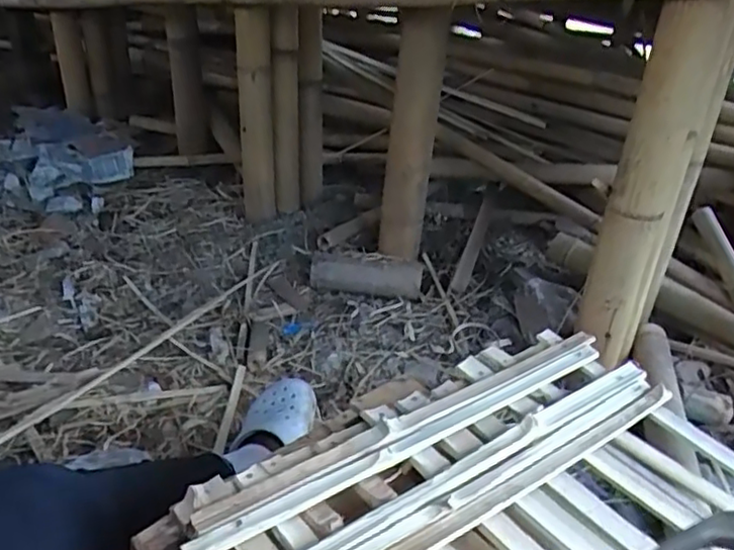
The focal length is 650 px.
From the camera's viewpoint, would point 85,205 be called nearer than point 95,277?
No

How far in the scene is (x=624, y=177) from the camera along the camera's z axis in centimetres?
107.3

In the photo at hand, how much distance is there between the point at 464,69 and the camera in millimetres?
1799

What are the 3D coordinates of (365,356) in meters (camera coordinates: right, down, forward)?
(-0.003, 0.166, 1.335)

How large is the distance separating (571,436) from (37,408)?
813 mm

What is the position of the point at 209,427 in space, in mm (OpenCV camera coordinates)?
(-266, 258, 1106)

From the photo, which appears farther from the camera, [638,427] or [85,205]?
[85,205]

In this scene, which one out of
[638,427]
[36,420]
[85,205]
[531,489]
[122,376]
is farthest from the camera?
[85,205]

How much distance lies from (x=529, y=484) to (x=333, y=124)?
1648mm

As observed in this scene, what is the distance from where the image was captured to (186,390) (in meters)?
1.192

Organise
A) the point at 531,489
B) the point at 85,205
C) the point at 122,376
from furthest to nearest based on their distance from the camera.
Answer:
the point at 85,205 → the point at 122,376 → the point at 531,489

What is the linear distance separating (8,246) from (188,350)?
1.906 feet

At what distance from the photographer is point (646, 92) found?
1002 millimetres

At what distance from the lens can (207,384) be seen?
121.1cm

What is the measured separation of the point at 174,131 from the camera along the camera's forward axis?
7.000ft

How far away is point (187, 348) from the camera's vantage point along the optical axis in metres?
1.276

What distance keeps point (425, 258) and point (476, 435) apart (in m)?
0.917

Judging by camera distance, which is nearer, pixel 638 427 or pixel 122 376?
pixel 638 427

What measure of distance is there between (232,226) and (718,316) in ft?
3.817

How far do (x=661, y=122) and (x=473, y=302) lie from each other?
25.02 inches

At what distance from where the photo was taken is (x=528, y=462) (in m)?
0.626

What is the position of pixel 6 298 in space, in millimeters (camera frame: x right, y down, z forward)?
(-740, 49, 1341)

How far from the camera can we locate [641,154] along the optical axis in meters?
1.043
